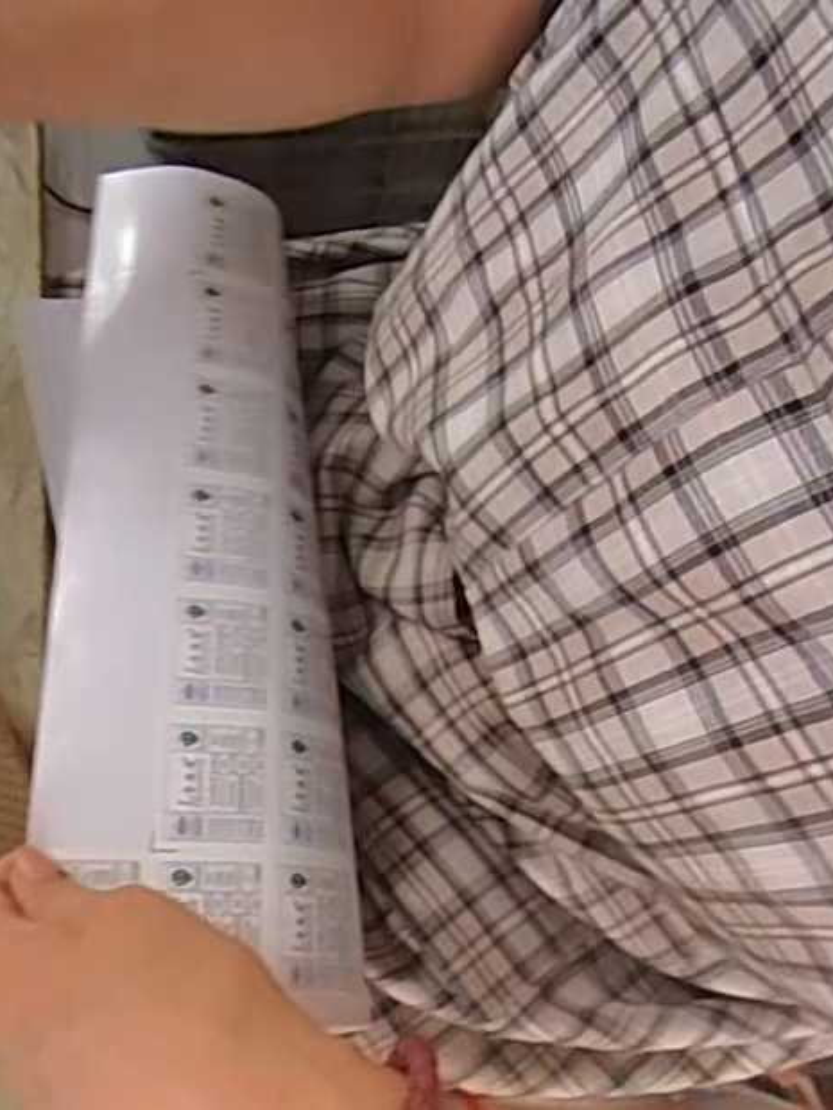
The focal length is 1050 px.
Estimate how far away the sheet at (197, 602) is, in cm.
38.9
